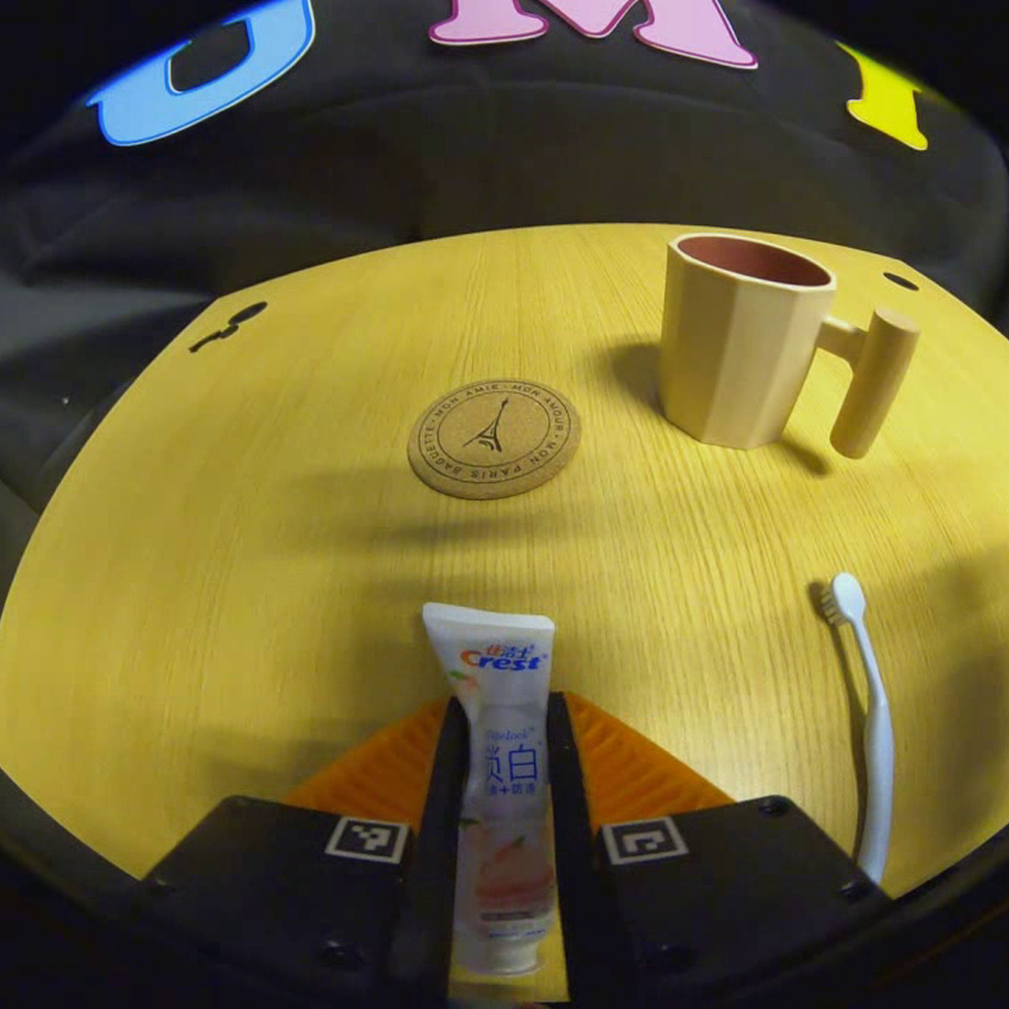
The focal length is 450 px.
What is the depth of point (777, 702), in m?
0.14
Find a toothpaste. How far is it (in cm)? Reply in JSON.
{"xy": [489, 646], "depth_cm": 13.3}
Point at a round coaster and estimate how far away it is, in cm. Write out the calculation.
Pixel: (495, 436)
Edge pixels: (409, 440), (578, 440)
Span in pixels = 578 - 409 = 169 px
True span ≈ 9.1 cm
Depth = focal length · true span / span in pixels = 450 · 9.1 / 169 = 24.2 cm
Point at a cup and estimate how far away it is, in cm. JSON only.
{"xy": [751, 292], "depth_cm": 13.2}
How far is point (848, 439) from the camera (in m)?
0.17
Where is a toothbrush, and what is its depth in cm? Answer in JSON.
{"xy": [844, 604], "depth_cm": 14.2}
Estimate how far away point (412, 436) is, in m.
0.24
